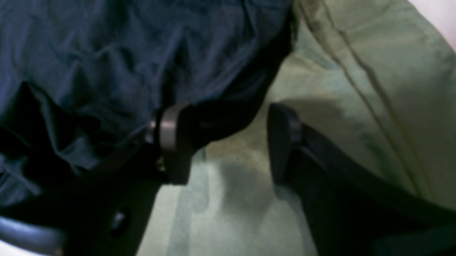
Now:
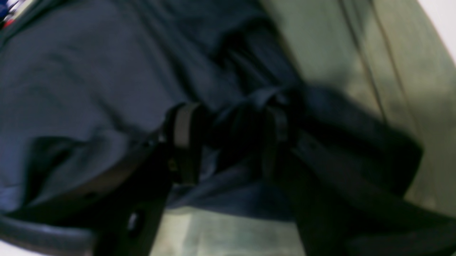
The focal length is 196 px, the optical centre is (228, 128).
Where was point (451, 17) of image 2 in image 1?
out of view
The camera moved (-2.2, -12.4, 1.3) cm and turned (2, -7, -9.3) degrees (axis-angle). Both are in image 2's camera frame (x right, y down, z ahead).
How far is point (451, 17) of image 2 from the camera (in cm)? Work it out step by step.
Same point in image 1: out of view, so can't triangulate
Depth by eye ~ 10.9 cm
